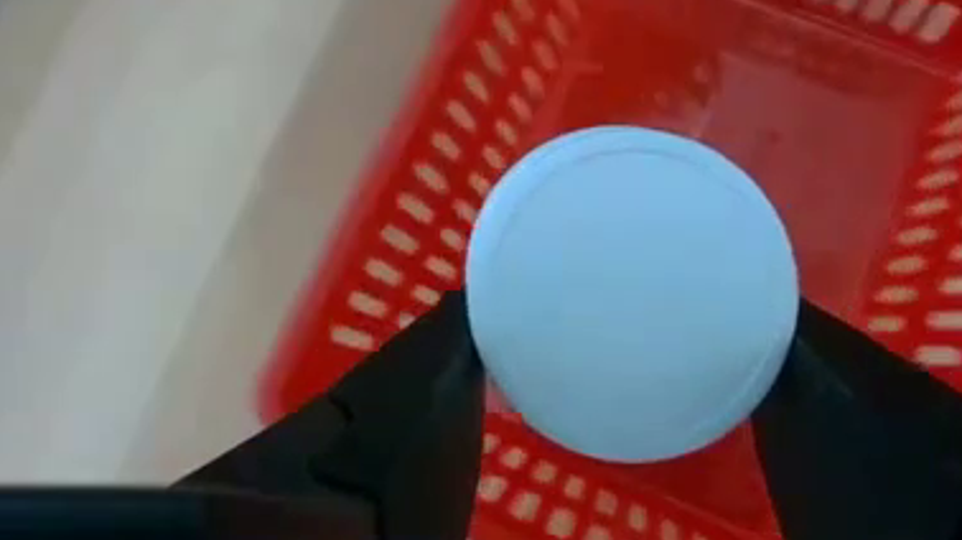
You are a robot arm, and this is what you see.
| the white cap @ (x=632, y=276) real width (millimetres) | 34 |
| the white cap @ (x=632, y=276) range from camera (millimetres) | 84 |
